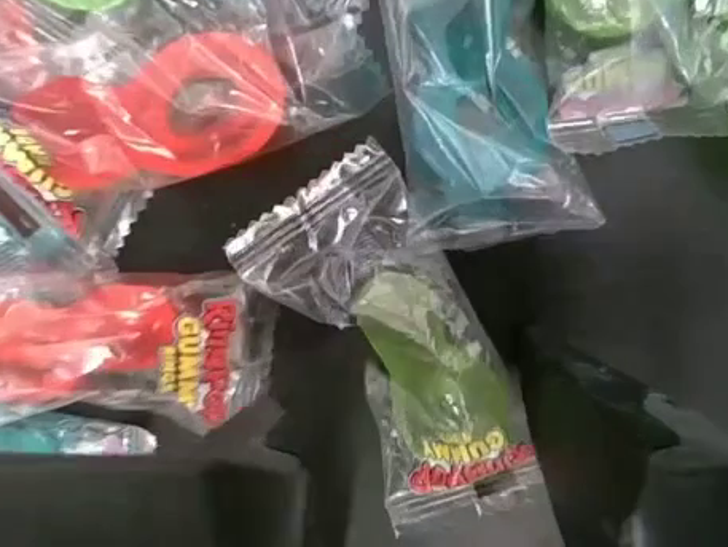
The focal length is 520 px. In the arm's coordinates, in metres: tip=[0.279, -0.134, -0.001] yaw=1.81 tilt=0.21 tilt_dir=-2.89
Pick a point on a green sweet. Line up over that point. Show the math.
Green sweet: at (434, 391)
Where the gripper would land: (441, 350)
Gap right in the picture: about -0.003 m
Gap up in the picture: about -0.002 m
Picture right, in the arm's axes = (cos(yaw), sin(yaw)) = (cos(1.81), sin(1.81)) = (-0.237, 0.972)
Picture up, in the arm's axes = (-sin(yaw), cos(yaw)) = (-0.972, -0.237)
Move = gap right * picture right + gap up * picture up = -0.003 * (-0.237, 0.972) + (-0.002) * (-0.972, -0.237) = (0.003, -0.002) m
Target = tip + move = (0.279, -0.134) + (0.003, -0.002) = (0.282, -0.136) m
Length of the move = sqrt(0.003^2 + (-0.002)^2) = 0.004 m
Lined up before moving (within 0.02 m)? 0.004 < 0.02, so yes
